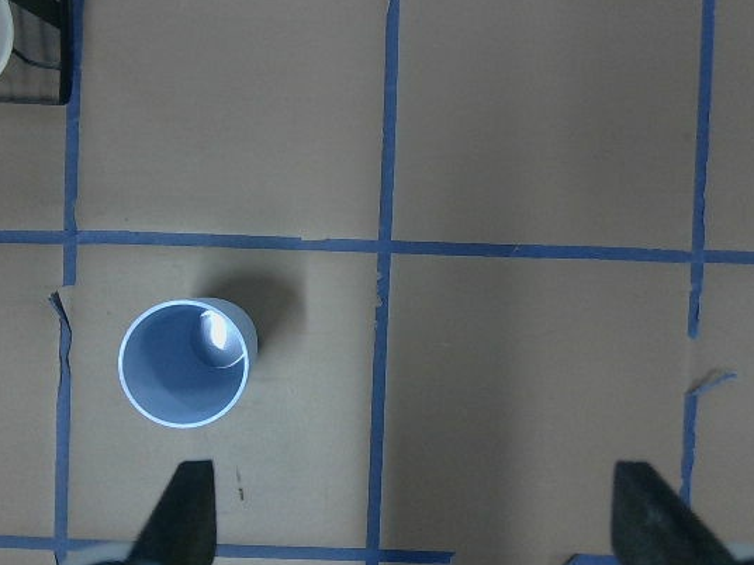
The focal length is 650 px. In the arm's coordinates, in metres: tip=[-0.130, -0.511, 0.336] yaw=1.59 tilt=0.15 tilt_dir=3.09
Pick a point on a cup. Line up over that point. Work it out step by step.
Cup: at (190, 349)
Spot straight below the gripper: (375, 333)
Error right in the image ≈ -0.140 m
Error up in the image ≈ -0.008 m
Image right, in the arm's axes = (cos(yaw), sin(yaw)) = (cos(1.59), sin(1.59)) = (-0.019, 1.000)
Image up, in the arm's axes = (-sin(yaw), cos(yaw)) = (-1.000, -0.019)
Move = error right * image right + error up * image up = -0.140 * (-0.019, 1.000) + (-0.008) * (-1.000, -0.019) = (0.011, -0.140) m
Target = tip + move = (-0.130, -0.511) + (0.011, -0.140) = (-0.119, -0.651) m
Length of the move = sqrt(0.011^2 + (-0.140)^2) = 0.140 m
Already lined up (within 0.02 m)? 0.140 >= 0.02, so no
